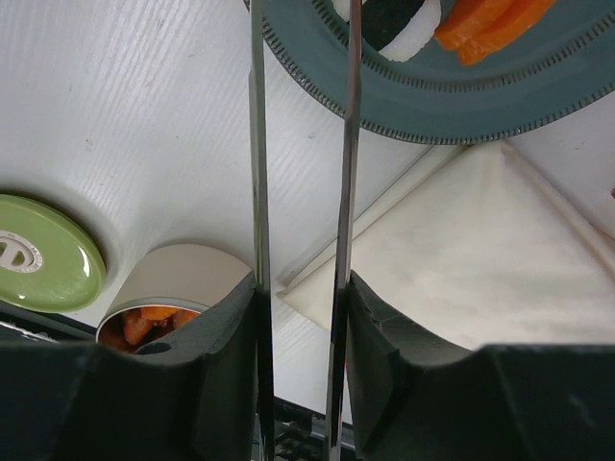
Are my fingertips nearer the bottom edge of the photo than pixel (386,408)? no
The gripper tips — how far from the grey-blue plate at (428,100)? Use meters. 0.118 meters
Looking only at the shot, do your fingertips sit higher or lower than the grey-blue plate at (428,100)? lower
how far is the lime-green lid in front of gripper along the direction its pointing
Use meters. 0.080 meters
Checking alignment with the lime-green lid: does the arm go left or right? left
